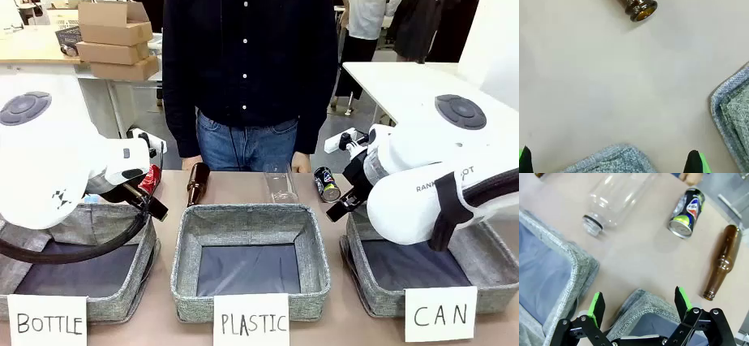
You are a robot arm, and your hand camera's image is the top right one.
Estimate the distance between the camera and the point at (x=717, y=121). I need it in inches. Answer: 9.2
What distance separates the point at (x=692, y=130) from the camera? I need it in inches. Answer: 9.4
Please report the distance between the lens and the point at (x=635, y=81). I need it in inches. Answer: 9.6
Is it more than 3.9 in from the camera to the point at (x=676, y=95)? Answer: yep
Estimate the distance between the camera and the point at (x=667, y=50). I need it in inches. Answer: 9.7
